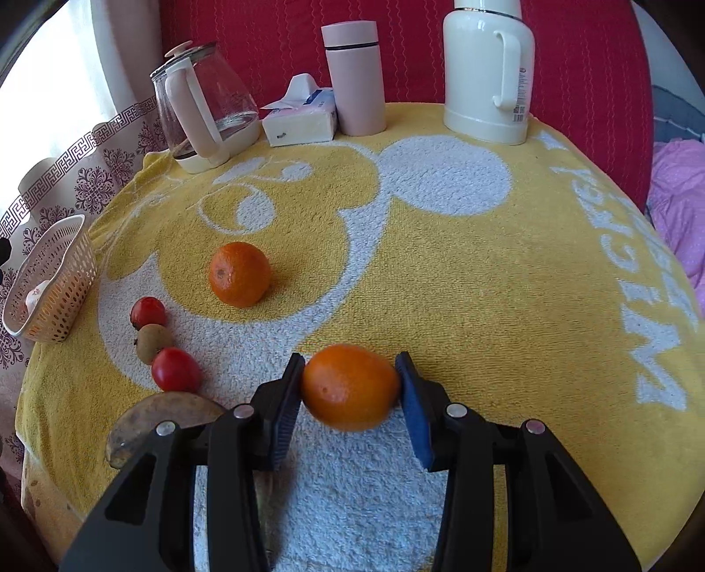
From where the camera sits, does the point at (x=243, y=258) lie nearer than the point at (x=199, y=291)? yes
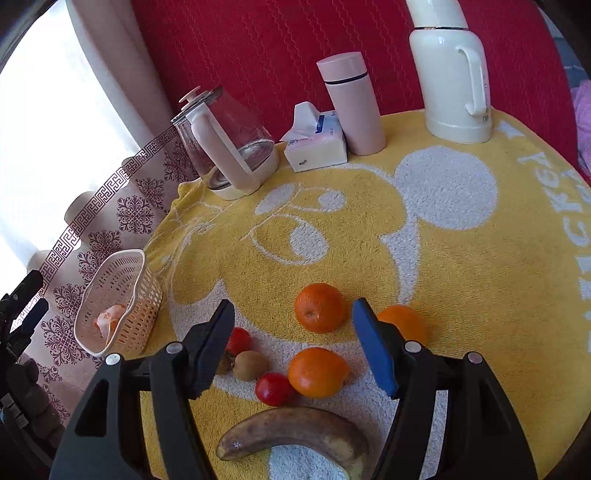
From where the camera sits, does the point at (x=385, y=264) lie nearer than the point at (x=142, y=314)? yes
